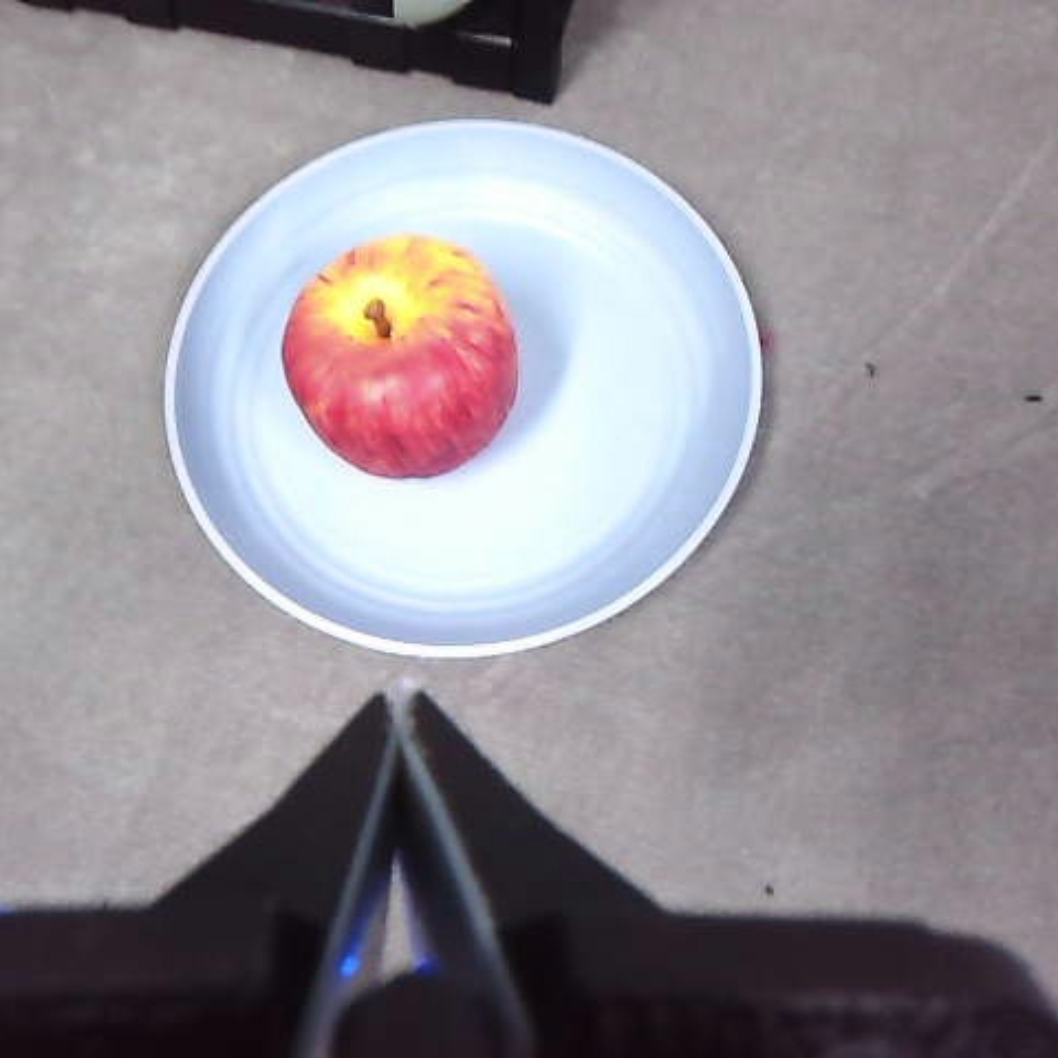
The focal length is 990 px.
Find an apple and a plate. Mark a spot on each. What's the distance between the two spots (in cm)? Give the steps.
Apple: at (397, 336), depth ≈ 29.0 cm
Plate: at (505, 552), depth ≈ 33.6 cm
Gap across the image ≈ 7.4 cm
Depth gap = 33.6 − 29.0 = 4.6 cm
Total distance = √(gap across the image² + depth gap²) = √(7.4² + 4.6²) = 8.7 cm
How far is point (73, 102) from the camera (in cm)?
41.8
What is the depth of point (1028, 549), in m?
0.319
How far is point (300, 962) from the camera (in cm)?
6.5
